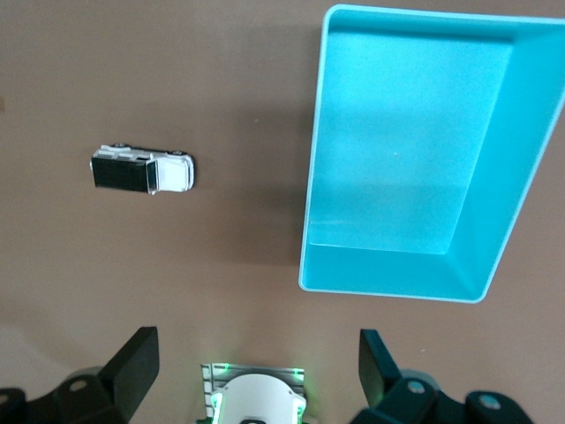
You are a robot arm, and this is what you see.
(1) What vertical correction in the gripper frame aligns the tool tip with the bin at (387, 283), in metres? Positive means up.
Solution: -0.068
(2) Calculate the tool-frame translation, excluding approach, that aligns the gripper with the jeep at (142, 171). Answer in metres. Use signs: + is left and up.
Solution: [+0.169, +0.081]
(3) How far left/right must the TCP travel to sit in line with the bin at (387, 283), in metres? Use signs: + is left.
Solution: -0.151
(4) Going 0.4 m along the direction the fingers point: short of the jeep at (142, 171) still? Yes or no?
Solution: no
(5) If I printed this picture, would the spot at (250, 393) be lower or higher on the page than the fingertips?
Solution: lower
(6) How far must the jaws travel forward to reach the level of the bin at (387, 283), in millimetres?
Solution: 284
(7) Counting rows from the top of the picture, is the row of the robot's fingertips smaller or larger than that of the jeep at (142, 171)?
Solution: larger
